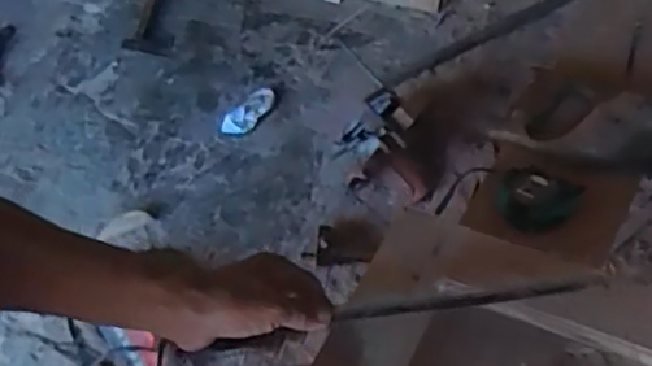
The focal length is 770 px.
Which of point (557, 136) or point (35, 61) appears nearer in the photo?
point (557, 136)

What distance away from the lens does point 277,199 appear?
5.495 ft

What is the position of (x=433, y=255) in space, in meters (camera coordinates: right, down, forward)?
(0.094, 0.063, 0.674)

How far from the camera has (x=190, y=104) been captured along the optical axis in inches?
73.18

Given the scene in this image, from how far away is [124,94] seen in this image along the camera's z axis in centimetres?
190.6

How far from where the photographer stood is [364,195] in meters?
1.580

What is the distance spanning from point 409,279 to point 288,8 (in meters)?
1.553

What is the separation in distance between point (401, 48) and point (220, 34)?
0.490 metres

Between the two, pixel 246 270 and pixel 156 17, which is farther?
pixel 156 17

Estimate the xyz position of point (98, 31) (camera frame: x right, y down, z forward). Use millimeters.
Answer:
(-611, -406, 2073)

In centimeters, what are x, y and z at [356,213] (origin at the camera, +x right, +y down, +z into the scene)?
(6.3, 6.3, 159.7)

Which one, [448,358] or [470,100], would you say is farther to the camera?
[470,100]

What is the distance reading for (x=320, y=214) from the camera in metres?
1.637

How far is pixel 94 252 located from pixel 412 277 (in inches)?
10.63

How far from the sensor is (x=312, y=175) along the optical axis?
168.8 centimetres

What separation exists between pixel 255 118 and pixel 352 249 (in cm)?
44.2

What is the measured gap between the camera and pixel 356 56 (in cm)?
187.5

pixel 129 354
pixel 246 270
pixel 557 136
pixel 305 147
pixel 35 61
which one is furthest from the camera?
pixel 35 61

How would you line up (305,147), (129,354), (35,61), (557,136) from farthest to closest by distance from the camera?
(35,61), (305,147), (129,354), (557,136)

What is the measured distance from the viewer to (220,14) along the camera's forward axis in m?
2.088

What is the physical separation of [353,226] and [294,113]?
375 mm

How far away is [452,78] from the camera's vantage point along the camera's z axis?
185.2 centimetres

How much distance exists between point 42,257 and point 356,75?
1.395 m
